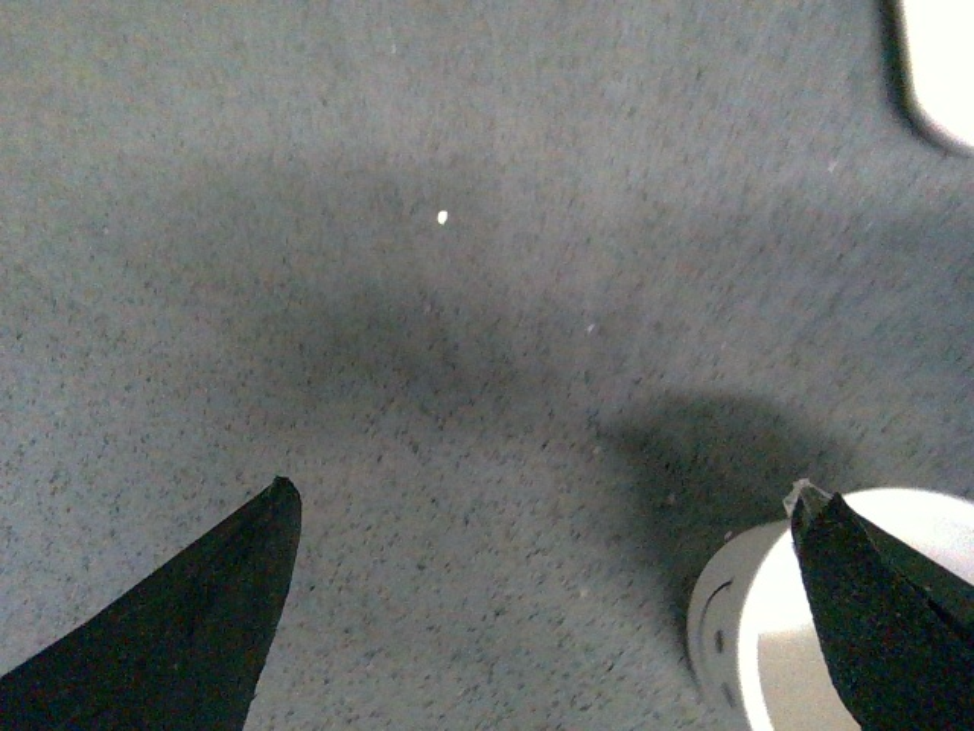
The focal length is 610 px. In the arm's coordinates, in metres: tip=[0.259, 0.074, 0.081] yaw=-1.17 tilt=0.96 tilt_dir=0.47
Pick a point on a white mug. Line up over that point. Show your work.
White mug: at (754, 623)
Where the gripper would land: (533, 590)
Error right in the picture ≈ 0.055 m
Error up in the picture ≈ -0.016 m
Picture right, in the arm's axes = (cos(yaw), sin(yaw)) = (cos(-1.17), sin(-1.17)) = (0.390, -0.921)
Picture up, in the arm's axes = (-sin(yaw), cos(yaw)) = (0.921, 0.390)
Move = error right · picture right + error up · picture up = 0.055 · (0.390, -0.921) + (-0.016) · (0.921, 0.390) = (0.007, -0.057) m
Goal = tip + move = (0.259, 0.074) + (0.007, -0.057) = (0.266, 0.017) m
Distance to move = √(0.007² + (-0.057)²) = 0.057 m
Lined up before moving (within 0.02 m)? 0.057 ≥ 0.02, so no
